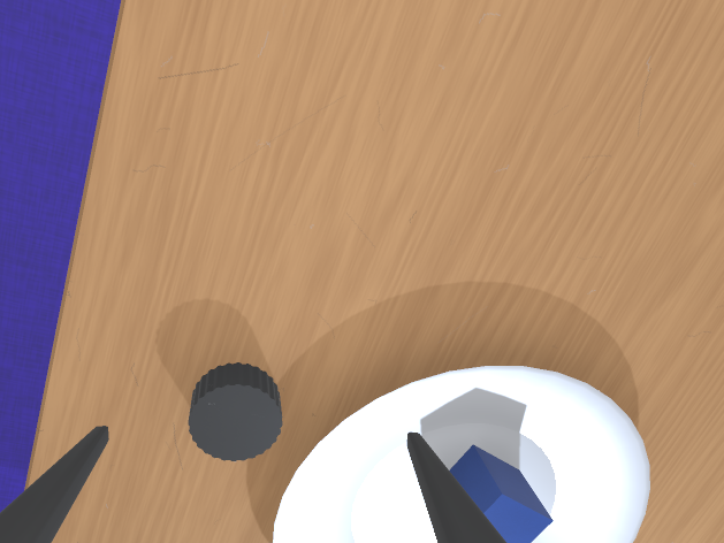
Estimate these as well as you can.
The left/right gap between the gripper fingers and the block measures 11.4cm right.
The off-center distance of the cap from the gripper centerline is 1.8cm left.
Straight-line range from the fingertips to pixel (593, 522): 26.2cm.
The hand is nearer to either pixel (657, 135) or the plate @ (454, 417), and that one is the plate.
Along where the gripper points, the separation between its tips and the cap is 8.1cm.
